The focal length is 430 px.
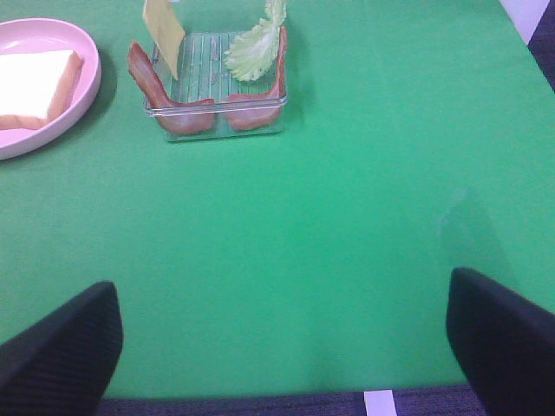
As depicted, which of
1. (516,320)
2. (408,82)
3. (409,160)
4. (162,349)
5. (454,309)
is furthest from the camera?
(408,82)

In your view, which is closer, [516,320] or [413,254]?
[516,320]

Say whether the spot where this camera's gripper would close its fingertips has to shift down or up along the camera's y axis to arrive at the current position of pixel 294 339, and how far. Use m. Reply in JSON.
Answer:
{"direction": "down", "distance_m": 0.078}

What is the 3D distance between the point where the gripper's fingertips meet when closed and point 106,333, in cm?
4.5

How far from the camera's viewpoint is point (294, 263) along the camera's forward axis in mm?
355

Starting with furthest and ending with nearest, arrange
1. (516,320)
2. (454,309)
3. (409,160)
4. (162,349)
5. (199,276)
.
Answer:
1. (409,160)
2. (199,276)
3. (162,349)
4. (454,309)
5. (516,320)

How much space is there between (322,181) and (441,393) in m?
0.192

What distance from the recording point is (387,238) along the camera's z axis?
36.3 centimetres

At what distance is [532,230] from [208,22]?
42.5cm

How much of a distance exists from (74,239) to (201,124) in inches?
6.08

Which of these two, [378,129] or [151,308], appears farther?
[378,129]

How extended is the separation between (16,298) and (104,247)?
0.249ft

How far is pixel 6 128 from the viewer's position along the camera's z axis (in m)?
0.445

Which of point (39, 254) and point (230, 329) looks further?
point (39, 254)

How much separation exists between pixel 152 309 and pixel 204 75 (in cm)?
26.8

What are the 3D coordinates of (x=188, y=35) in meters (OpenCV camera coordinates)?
(-0.109, -0.192, 0.533)

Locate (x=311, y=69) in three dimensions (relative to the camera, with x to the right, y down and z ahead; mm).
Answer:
(38, -137, 487)

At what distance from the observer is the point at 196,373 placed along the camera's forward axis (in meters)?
0.312

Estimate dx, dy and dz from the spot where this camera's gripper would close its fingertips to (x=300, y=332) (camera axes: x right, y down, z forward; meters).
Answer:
(0.017, 0.073, 0.204)

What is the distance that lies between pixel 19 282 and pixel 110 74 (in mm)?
252

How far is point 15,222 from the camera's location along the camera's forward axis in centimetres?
39.3

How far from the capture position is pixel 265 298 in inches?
13.39

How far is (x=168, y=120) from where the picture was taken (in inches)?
16.28

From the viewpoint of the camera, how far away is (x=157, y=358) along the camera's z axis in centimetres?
32.0

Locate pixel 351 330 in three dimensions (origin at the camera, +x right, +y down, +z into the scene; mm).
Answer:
(55, 103, 323)

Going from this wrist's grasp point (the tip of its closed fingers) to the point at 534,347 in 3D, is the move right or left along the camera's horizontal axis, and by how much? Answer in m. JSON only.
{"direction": "right", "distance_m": 0.049}

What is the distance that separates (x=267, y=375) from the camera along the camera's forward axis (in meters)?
0.309
